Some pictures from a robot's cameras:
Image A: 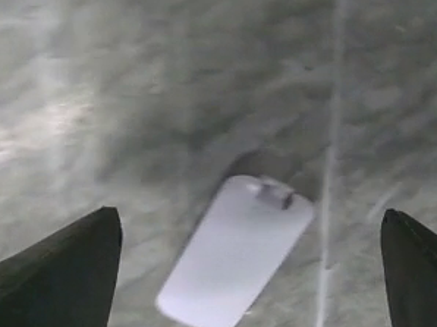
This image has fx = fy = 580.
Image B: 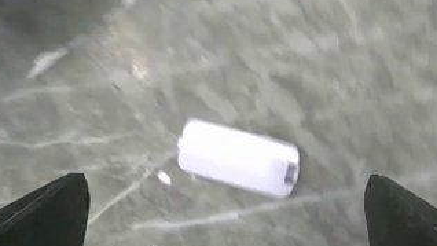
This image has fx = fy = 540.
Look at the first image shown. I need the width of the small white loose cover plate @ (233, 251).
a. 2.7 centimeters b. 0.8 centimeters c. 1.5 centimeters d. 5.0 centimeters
a
